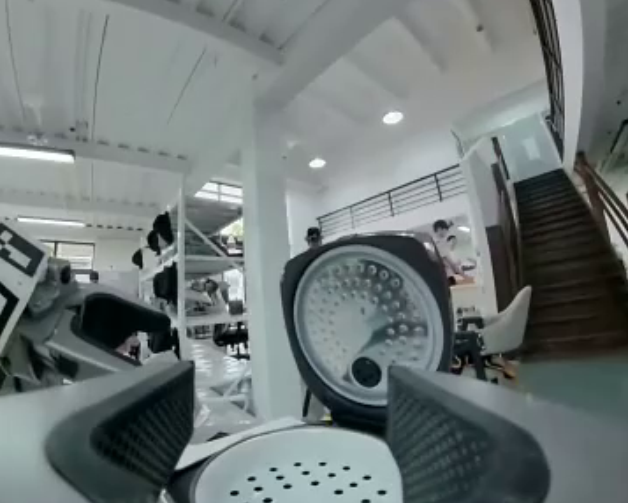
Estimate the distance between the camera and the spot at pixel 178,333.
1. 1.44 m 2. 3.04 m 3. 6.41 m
1.
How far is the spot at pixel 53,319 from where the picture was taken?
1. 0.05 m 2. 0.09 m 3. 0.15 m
3.
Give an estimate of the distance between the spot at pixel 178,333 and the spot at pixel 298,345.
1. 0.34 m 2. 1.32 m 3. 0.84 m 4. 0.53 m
2.
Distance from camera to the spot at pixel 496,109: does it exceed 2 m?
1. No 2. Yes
2.
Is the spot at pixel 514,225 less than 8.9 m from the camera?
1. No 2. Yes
2.
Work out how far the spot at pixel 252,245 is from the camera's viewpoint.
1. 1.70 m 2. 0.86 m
1.
